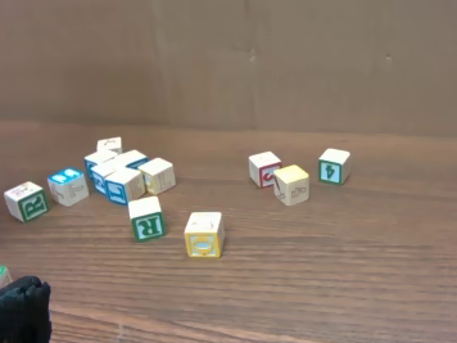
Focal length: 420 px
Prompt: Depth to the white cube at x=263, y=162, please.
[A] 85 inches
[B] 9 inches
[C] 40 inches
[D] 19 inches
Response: D

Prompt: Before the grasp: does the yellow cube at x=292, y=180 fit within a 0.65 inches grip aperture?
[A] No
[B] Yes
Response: A

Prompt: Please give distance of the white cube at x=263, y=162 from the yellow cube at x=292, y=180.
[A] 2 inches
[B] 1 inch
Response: A

